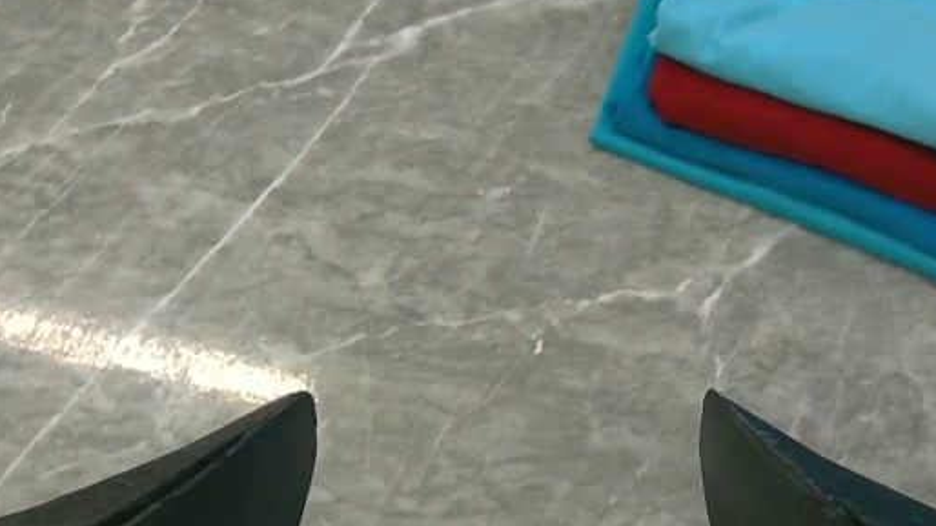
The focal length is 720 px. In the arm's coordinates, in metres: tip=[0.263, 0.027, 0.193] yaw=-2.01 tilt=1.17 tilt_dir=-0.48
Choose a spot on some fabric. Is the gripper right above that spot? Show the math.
Fabric: pixel (922, 15)
Where the gripper would land: (480, 481)
Error right in the image: about 0.198 m
Error up in the image: about 0.210 m
Image right, in the arm's axes = (cos(yaw), sin(yaw)) = (cos(-2.01), sin(-2.01)) = (-0.425, -0.905)
Image up, in the arm's axes = (-sin(yaw), cos(yaw)) = (0.905, -0.425)
Move = error right * image right + error up * image up = 0.198 * (-0.425, -0.905) + 0.210 * (0.905, -0.425) = (0.106, -0.268) m
New position = tip + move = (0.263, 0.027) + (0.106, -0.268) = (0.369, -0.241) m
Length of the move = sqrt(0.106^2 + (-0.268)^2) = 0.288 m
Lined up (within 0.02 m)? 0.288 >= 0.02, so no
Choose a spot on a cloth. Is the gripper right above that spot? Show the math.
Cloth: pixel (876, 224)
Where the gripper would land: (480, 481)
Error right in the image: about 0.199 m
Error up in the image: about 0.130 m
Image right, in the arm's axes = (cos(yaw), sin(yaw)) = (cos(-2.01), sin(-2.01)) = (-0.425, -0.905)
Image up, in the arm's axes = (-sin(yaw), cos(yaw)) = (0.905, -0.425)
Move = error right * image right + error up * image up = 0.199 * (-0.425, -0.905) + 0.130 * (0.905, -0.425) = (0.033, -0.235) m
New position = tip + move = (0.263, 0.027) + (0.033, -0.235) = (0.296, -0.208) m
Length of the move = sqrt(0.033^2 + (-0.235)^2) = 0.237 m
Lined up (within 0.02 m)? 0.237 >= 0.02, so no
